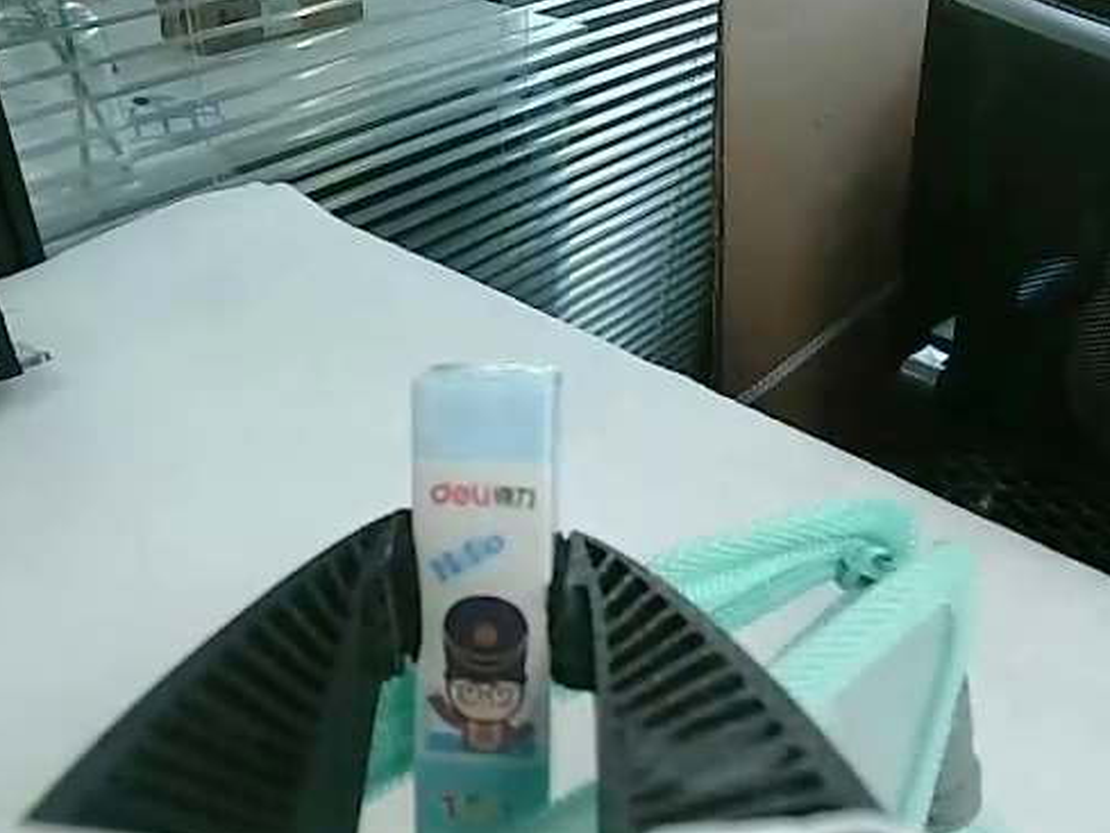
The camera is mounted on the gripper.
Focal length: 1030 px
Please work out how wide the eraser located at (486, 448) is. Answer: about 0.017 m
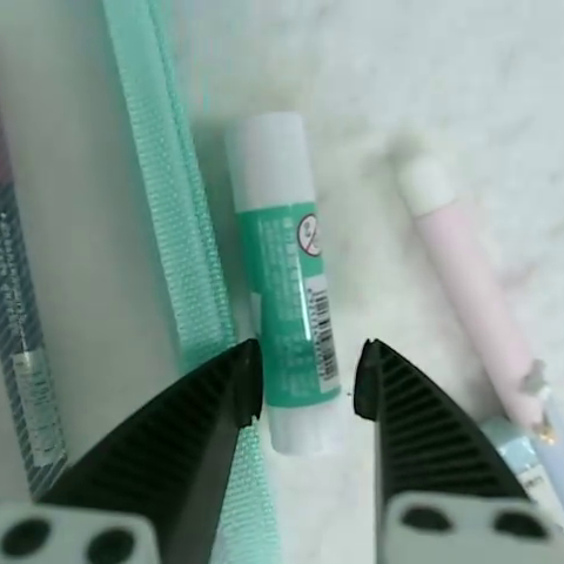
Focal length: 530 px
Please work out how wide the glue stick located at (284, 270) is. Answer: about 0.021 m
